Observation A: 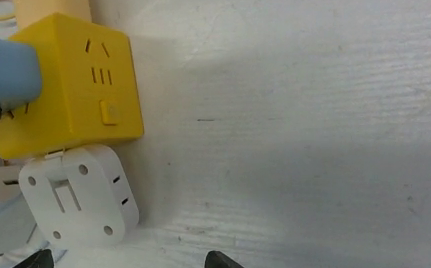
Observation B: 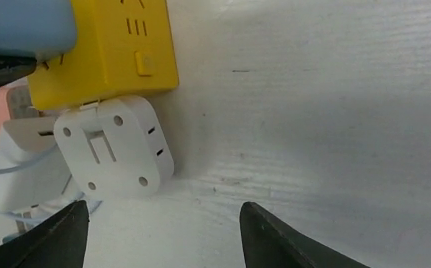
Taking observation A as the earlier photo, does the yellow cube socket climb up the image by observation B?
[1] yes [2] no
1
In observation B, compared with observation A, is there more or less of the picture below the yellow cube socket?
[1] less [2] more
2
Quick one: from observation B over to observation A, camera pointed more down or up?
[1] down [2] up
2
